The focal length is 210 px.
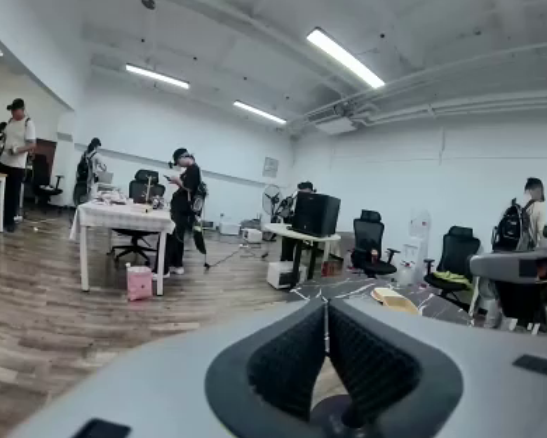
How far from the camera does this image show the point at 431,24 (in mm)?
1543

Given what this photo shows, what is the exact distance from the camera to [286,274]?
251.1 centimetres

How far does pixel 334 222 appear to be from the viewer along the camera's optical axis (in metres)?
2.466

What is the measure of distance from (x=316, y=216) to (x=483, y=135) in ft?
8.605

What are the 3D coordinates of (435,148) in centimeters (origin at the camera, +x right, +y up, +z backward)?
(244.0, 106.5, -250.6)

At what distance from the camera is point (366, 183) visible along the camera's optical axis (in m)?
3.648

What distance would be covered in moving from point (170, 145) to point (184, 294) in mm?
3631

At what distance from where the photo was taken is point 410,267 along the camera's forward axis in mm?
2425

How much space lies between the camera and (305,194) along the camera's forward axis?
7.835 feet

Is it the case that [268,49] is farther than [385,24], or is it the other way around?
[268,49]

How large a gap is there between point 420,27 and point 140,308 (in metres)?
4.369

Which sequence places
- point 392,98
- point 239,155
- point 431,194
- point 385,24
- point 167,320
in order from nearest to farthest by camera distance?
point 167,320 → point 385,24 → point 431,194 → point 392,98 → point 239,155

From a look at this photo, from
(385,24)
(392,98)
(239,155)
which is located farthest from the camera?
(239,155)

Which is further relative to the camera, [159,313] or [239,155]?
[239,155]

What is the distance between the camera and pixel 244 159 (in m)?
5.333

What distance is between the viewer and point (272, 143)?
5569mm

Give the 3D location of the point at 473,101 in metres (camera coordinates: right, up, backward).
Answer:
(2.382, 1.419, -1.614)

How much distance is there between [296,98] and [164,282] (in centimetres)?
413.5

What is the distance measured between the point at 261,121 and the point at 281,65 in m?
2.108

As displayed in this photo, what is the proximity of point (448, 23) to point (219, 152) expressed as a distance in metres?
5.038

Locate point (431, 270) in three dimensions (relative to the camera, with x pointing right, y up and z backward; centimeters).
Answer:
(214.3, -78.0, -241.2)

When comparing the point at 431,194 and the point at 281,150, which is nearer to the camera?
the point at 431,194

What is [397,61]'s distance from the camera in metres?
2.358
